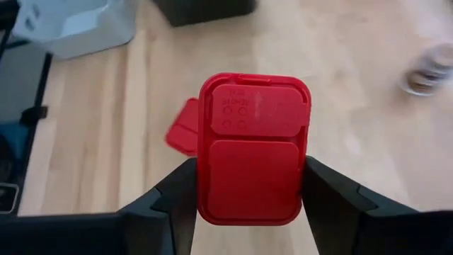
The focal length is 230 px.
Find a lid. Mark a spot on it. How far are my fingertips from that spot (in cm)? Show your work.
Where the fingertips would meet: at (249, 167), depth: about 10.9 cm
Lid: at (253, 116), depth: about 9.3 cm
Forward = object depth - fingertip depth = 9.3 - 10.9 = -1.6 cm
Right of the fingertips: about 0.0 cm
Down from the fingertips: about -2.3 cm
Straight-line distance = sqrt(forward^2 + right^2 + down^2) = sqrt((-1.6)^2 + 0.0^2 + (-2.3)^2) = 2.8 cm
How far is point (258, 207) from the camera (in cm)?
9.7
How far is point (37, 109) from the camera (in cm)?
42.8
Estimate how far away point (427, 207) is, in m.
0.254
